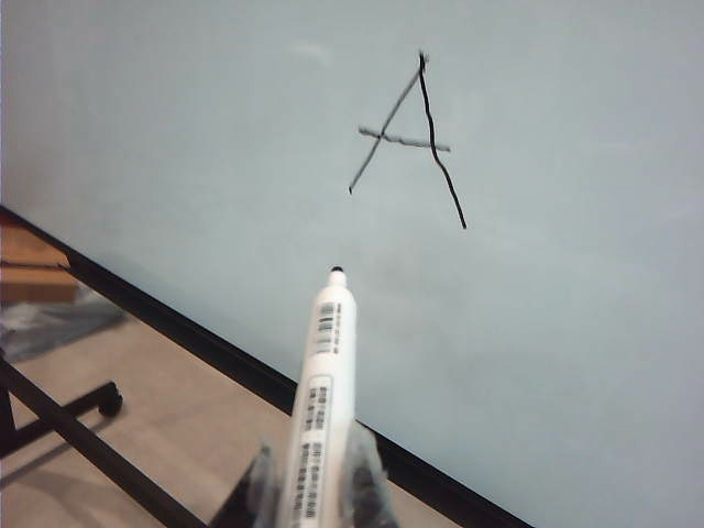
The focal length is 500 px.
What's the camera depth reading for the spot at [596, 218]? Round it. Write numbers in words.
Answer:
Thirty-two centimetres.
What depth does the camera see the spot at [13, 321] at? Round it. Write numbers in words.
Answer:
Eighty-one centimetres.
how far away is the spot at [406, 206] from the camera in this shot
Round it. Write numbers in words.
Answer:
Thirty-nine centimetres.
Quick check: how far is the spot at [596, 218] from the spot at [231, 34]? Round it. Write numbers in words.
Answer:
Thirty-three centimetres.
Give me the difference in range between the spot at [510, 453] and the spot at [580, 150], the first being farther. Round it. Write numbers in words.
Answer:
Eight centimetres.
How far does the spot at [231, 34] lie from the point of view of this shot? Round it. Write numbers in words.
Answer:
Forty-four centimetres.
